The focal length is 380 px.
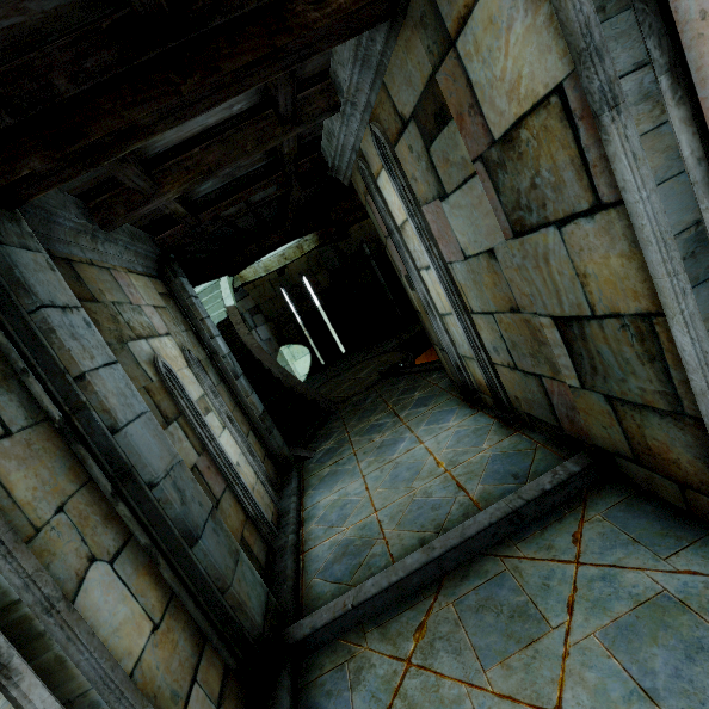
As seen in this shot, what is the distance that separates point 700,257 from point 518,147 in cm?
115

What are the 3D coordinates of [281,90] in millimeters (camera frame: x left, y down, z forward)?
(659, -2352, 3442)

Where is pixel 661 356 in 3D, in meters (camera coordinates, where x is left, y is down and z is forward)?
(-1.69, 0.01, 2.13)

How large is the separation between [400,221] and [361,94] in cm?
142

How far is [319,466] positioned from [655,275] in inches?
212

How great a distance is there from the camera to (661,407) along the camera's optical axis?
7.61 feet

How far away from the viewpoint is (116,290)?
401 cm

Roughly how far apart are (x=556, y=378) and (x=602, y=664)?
195cm

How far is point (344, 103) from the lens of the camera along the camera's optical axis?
4.13 metres

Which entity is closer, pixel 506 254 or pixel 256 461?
pixel 506 254

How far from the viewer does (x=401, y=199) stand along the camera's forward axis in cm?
434

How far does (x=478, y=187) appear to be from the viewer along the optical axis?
2.95 m

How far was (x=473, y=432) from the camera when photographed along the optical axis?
488 cm

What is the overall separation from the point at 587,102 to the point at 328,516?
4536mm

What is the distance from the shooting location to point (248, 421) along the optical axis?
606 centimetres

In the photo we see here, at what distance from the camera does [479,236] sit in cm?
328

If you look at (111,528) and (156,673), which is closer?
(156,673)

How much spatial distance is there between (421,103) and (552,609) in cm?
373

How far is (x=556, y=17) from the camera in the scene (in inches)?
68.4

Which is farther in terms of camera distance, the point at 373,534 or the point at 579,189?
the point at 373,534

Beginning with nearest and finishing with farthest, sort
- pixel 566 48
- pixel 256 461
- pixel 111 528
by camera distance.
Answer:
pixel 566 48
pixel 111 528
pixel 256 461

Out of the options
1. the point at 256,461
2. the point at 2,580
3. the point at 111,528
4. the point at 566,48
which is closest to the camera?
the point at 2,580

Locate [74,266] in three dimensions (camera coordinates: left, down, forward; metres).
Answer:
(2.54, -0.79, 3.44)
